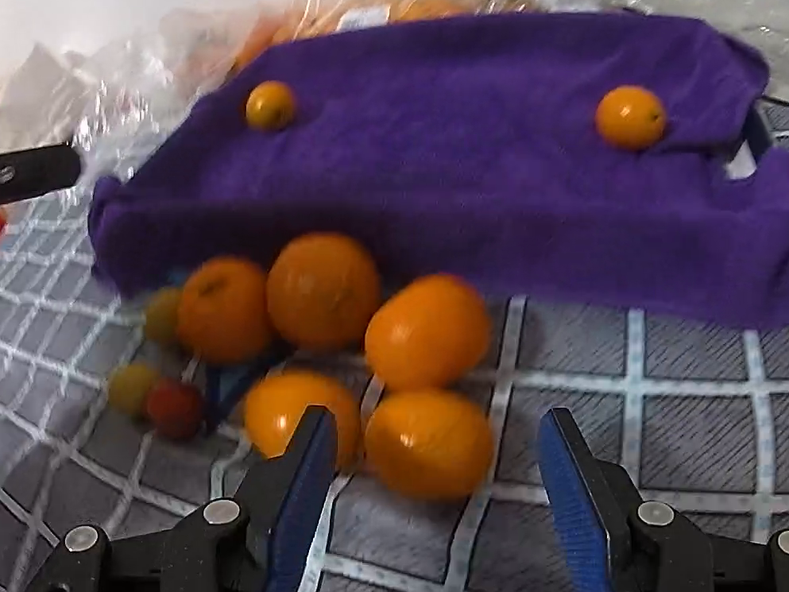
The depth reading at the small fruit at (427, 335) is 139 millimetres.
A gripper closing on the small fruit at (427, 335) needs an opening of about 39 millimetres.
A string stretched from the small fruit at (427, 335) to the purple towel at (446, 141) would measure 145 millimetres.
